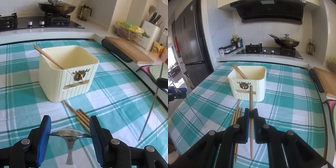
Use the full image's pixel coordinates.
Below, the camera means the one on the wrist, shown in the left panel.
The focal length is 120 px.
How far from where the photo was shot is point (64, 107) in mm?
364

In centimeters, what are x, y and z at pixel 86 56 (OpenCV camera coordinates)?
(1.0, -9.7, 41.3)

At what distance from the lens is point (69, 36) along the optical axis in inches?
30.55

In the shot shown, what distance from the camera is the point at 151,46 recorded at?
937mm

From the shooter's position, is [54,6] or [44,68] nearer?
[44,68]

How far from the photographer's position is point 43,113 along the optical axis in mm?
326

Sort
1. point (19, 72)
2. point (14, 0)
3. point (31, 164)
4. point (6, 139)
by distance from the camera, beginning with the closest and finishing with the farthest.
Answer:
point (31, 164) → point (6, 139) → point (19, 72) → point (14, 0)

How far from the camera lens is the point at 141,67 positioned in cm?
58.8

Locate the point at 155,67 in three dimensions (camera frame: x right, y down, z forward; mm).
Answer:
(454, -107, 652)

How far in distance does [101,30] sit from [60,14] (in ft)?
1.249

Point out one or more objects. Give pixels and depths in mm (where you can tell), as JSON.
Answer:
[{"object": "spoon", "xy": [69, 134]}, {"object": "cream bin", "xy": [68, 74], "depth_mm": 316}]

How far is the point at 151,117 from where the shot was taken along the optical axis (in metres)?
0.424

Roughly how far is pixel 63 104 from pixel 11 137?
0.624ft

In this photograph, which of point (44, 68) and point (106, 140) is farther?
point (44, 68)

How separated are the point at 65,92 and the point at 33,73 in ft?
0.588

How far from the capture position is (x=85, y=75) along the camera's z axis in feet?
1.194

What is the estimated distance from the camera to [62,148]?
0.266m

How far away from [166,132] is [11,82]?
64.1 centimetres
